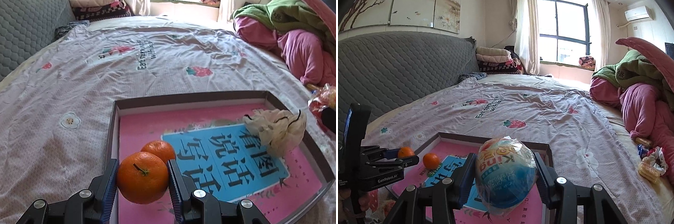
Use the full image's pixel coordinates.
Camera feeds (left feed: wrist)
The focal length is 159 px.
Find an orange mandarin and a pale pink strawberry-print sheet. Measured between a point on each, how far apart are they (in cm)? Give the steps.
Orange mandarin: at (143, 178), depth ≈ 9.5 cm
Pale pink strawberry-print sheet: at (43, 126), depth ≈ 22.3 cm
Gap across the image ≈ 16.7 cm
Depth gap = 22.3 - 9.5 = 12.8 cm
Total distance = √(gap across the image² + depth gap²) = √(16.7² + 12.8²) = 21.0 cm
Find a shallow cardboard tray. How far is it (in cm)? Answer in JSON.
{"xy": [112, 126], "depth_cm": 20.1}
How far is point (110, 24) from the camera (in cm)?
100.9
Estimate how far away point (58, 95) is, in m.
0.289
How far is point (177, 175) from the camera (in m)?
0.096
